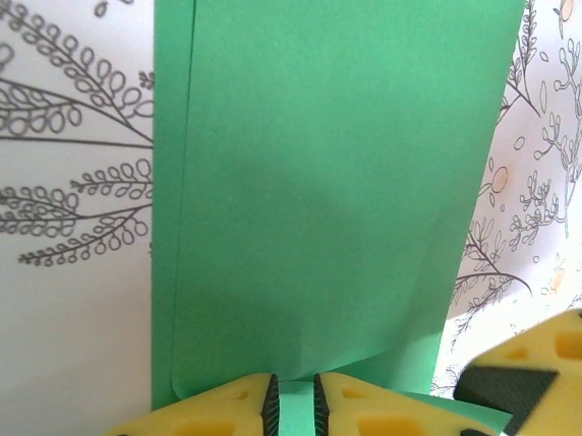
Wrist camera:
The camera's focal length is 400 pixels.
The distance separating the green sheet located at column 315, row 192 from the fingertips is 4.7 cm.
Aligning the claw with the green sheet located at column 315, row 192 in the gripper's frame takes 0.4 cm to the right and 4.5 cm up.
